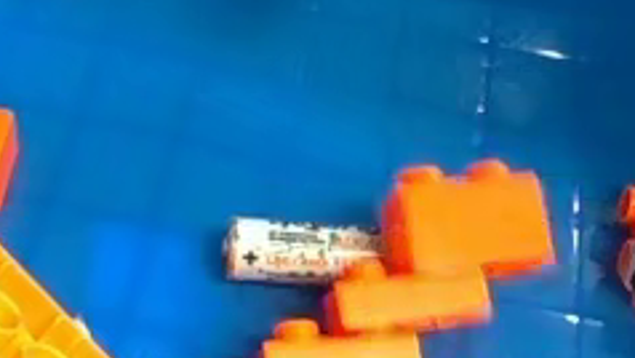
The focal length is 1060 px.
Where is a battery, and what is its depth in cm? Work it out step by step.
Pixel: (262, 249)
Edges: (225, 251), (380, 251)
Size in the image = 380 − 225 = 155 px
Physical size ≈ 3.2 cm
Depth = focal length × physical size / size in the image = 1060 × 3.2 / 155 = 21.9 cm
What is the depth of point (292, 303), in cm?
22.3
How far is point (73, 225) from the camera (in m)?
0.231
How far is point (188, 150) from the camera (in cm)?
24.5
